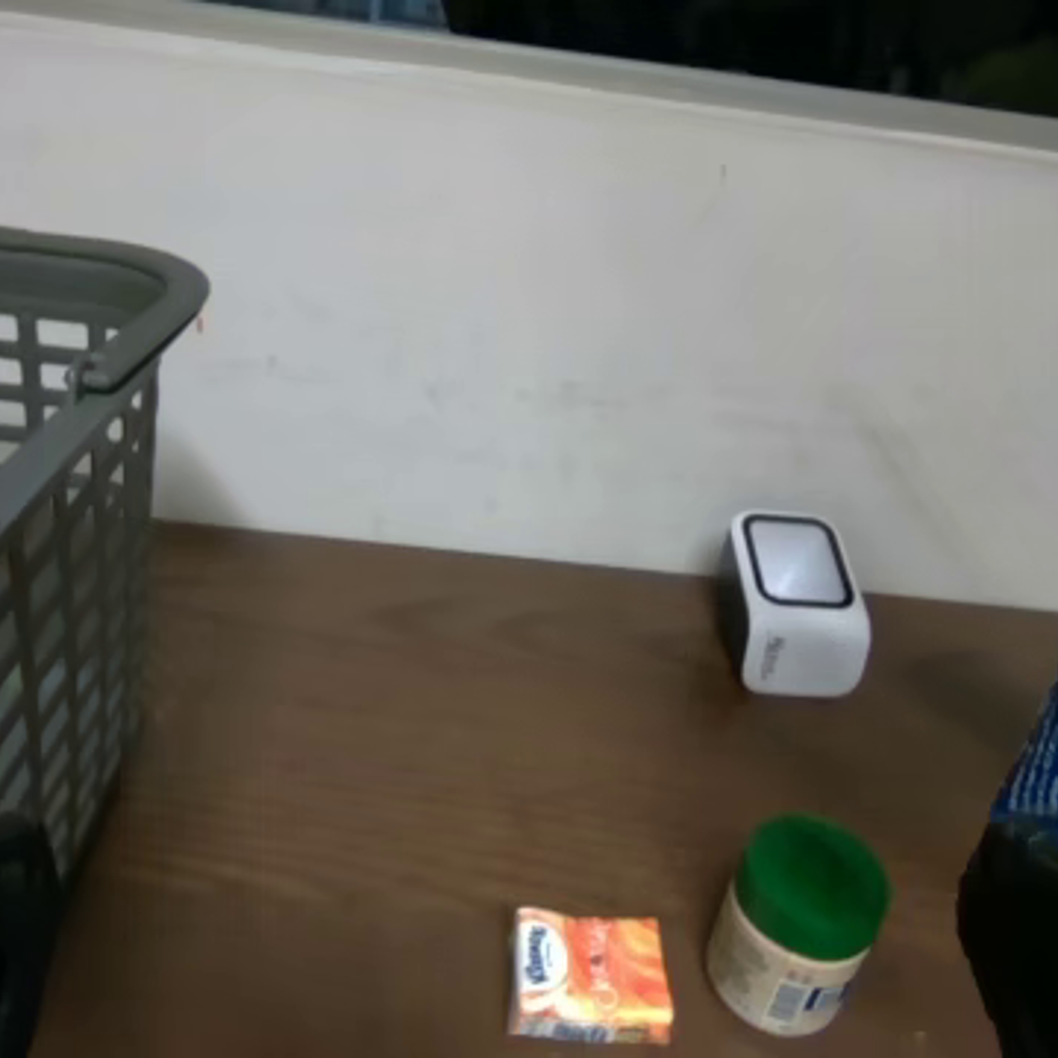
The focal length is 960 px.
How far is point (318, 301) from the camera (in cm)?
68.7
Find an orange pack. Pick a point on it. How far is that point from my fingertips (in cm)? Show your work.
Where the fingertips would meet: at (495, 867), depth ≈ 9.5 cm
Orange pack: at (592, 968), depth ≈ 43.8 cm
Forward = object depth - fingertip depth = 43.8 - 9.5 = 34.3 cm
Right of the fingertips ≈ 4.1 cm
Down from the fingertips ≈ 16.8 cm
Distance = √(forward² + right² + down²) = √(34.3² + 4.1² + 16.8²) = 38.4 cm
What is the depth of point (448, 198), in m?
0.651
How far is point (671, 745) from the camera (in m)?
0.615
